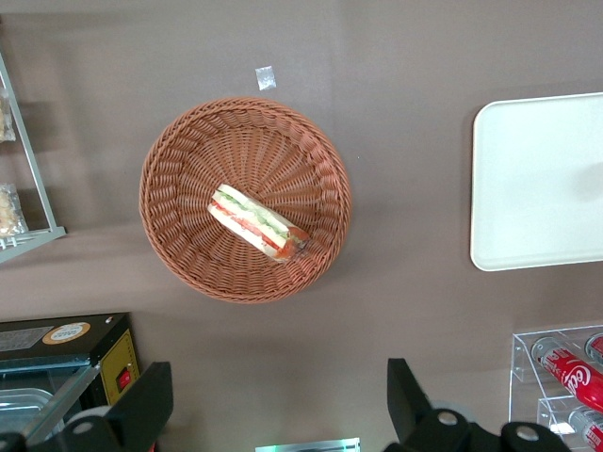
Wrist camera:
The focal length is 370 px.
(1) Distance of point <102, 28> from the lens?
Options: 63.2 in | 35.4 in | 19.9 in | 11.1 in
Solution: 19.9 in
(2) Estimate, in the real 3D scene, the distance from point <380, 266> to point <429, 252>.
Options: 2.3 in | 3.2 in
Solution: 3.2 in
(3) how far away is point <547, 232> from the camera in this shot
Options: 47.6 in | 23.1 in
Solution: 23.1 in
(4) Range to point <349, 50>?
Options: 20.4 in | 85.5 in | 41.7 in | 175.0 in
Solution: 20.4 in
